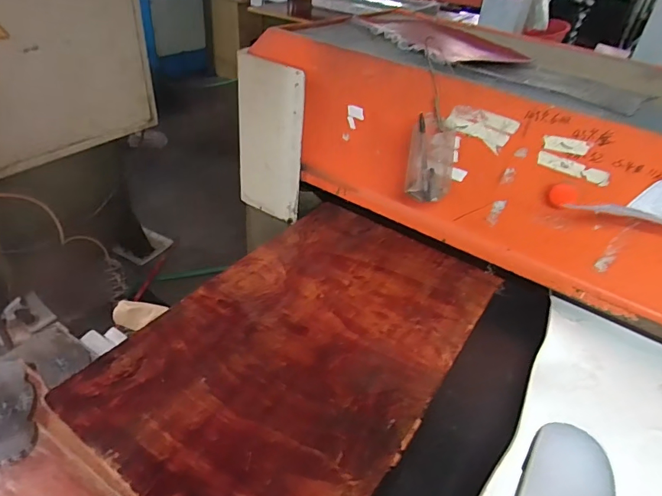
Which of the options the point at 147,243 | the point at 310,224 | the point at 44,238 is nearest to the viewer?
the point at 310,224

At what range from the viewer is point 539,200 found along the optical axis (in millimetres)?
678

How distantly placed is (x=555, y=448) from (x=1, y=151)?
1.477 metres

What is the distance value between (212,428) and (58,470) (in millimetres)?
342

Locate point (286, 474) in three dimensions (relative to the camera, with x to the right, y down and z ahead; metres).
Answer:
(-0.053, 0.271, 0.533)

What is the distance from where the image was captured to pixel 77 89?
1.362m

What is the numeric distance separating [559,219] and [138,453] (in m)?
0.658

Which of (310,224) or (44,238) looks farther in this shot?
(44,238)

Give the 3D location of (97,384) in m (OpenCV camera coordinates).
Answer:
(-0.315, 0.184, 0.601)

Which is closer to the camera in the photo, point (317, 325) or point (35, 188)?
point (317, 325)

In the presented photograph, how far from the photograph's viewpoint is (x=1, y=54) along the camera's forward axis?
3.790 feet

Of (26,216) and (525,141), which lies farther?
(26,216)

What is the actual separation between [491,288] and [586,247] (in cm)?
18.5

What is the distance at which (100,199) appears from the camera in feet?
5.878

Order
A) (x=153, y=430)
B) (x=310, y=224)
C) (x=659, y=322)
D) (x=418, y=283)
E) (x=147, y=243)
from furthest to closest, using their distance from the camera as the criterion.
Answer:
1. (x=147, y=243)
2. (x=310, y=224)
3. (x=418, y=283)
4. (x=659, y=322)
5. (x=153, y=430)

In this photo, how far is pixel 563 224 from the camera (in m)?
0.669

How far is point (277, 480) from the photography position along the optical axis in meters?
0.525

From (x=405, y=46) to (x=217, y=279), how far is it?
1.839 feet

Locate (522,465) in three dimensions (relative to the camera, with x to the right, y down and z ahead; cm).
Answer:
(22.7, 25.9, 53.0)

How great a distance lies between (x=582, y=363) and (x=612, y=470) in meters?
0.145

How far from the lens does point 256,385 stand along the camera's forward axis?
623mm

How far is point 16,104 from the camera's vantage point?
1.237 metres

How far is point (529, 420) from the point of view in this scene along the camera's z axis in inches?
22.53
